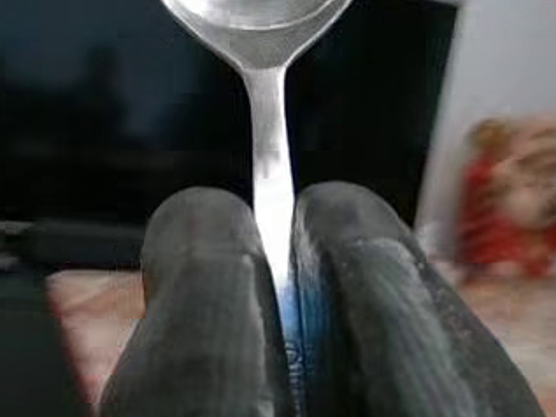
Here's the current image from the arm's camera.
In this picture, how far from the camera is point x=297, y=221? Answer: 9.2 cm.
Identify the one closer to the camera: point x=446, y=288 or point x=85, y=332. Answer: Point x=446, y=288.
Guess how far point x=295, y=218 is from the lens. Answer: 9.5 cm.
